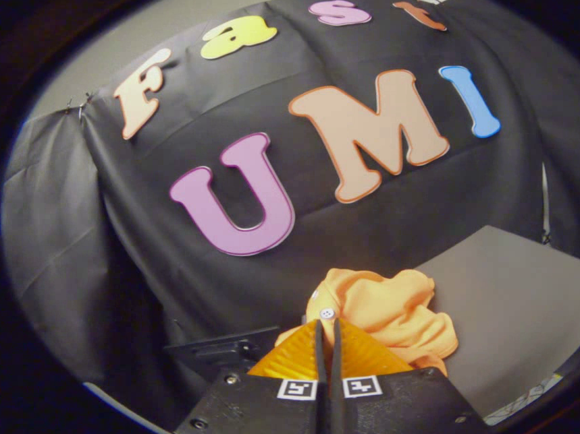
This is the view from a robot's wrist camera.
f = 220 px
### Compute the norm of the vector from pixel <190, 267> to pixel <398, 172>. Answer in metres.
0.604 m

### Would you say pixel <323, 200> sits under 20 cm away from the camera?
no

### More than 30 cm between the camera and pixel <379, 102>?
yes

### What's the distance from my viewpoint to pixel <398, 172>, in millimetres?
457 mm

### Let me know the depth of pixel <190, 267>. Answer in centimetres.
55.8 cm

